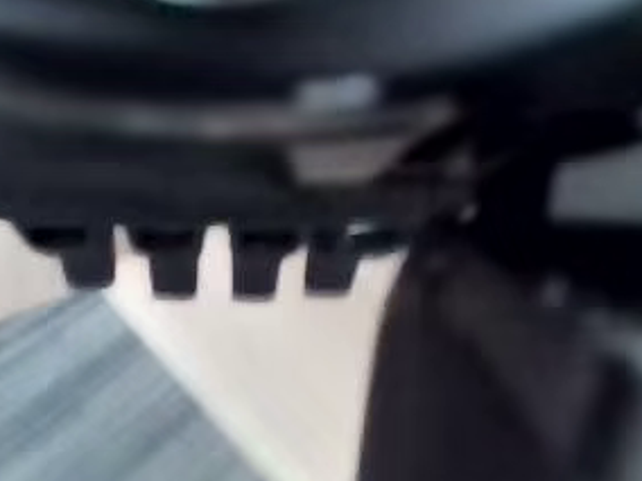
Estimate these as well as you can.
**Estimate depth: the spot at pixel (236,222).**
Roughly 7.5 cm

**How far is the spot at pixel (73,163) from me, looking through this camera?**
Roughly 5.9 cm

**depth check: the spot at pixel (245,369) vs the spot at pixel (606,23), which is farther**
The spot at pixel (245,369)

